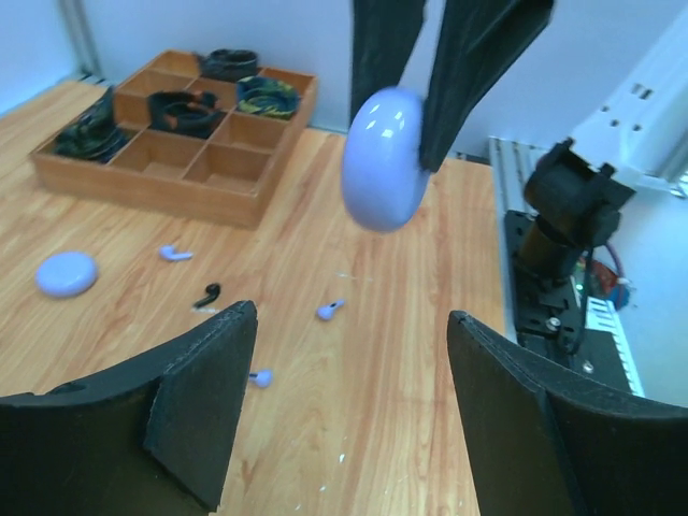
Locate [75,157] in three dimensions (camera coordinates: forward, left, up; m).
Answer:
(0.466, 0.309, 0.117)

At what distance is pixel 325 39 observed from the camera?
66.2cm

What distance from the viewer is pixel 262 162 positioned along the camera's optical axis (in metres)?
0.524

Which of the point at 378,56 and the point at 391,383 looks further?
the point at 391,383

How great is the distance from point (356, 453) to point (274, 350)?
114 millimetres

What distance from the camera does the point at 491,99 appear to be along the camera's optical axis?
68.0 centimetres

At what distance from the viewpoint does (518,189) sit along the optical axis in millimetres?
619

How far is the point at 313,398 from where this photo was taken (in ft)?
1.160

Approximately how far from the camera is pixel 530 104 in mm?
675

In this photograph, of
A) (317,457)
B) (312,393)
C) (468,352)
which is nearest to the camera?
(468,352)

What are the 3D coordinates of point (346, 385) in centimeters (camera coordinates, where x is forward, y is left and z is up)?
(36.5, 0.3, -10.8)

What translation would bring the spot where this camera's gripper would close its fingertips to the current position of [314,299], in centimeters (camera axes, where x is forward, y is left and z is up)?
(27.9, 3.6, -2.0)

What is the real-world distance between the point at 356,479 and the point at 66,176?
17.73 inches

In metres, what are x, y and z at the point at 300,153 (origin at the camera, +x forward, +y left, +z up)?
(0.615, 0.074, 0.159)

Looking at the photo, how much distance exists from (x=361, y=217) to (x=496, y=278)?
1.247 ft

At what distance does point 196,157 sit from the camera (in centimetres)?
49.4

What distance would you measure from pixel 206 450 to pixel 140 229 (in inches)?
16.74

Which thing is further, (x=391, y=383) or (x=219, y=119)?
(x=219, y=119)

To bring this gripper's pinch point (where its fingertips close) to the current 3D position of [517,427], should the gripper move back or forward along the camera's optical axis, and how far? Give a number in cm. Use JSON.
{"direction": "back", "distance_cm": 6.6}

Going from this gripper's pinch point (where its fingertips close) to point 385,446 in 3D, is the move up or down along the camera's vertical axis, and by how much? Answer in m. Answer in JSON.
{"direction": "down", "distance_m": 0.128}

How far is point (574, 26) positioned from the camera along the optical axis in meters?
0.590

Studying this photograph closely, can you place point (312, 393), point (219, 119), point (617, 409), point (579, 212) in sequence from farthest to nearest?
point (219, 119), point (579, 212), point (312, 393), point (617, 409)

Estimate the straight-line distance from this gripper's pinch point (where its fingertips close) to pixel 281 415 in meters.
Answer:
0.225

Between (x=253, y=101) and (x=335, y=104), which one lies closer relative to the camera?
(x=253, y=101)

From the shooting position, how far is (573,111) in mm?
669

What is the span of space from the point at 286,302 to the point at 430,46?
48.4 centimetres
